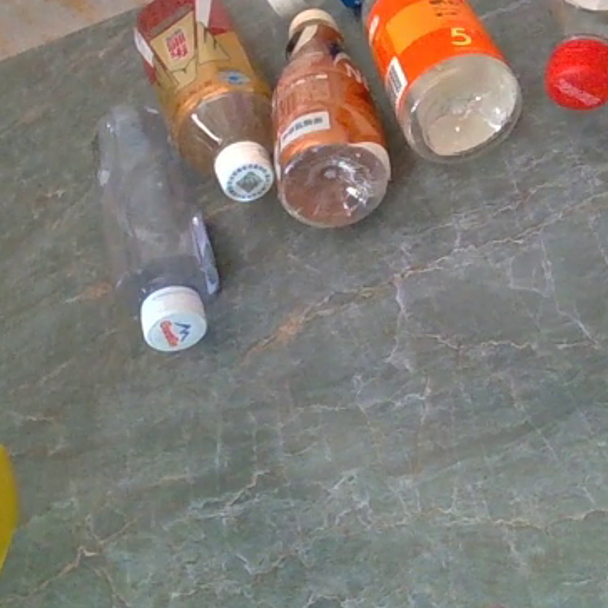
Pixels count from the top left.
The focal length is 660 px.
**To move the red cap at (585, 65) farther from the frame's centre, would a right or left pan of the camera help?**
left

**If I poke the red cap at (585, 65) on its left side, will it slide toward the centre of the photo?**
no

**If the gripper was sweeping leftward in the camera view to line up with the white cap at (243, 162) and stopped now, which describes its error, stopped short or overshot?**
stopped short

